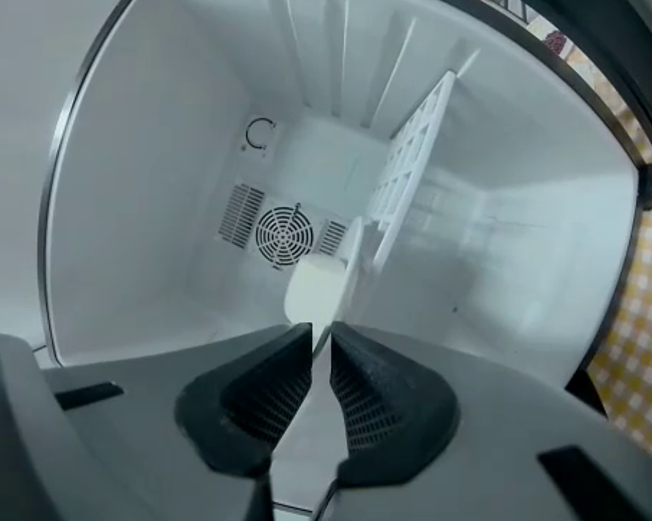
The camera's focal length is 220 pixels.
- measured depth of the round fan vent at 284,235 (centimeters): 28.9
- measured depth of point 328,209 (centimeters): 28.4
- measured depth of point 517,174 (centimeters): 17.9
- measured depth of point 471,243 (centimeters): 27.7
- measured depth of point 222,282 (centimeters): 32.0
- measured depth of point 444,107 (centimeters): 10.4
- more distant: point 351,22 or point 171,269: point 171,269
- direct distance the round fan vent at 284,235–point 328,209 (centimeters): 7.0
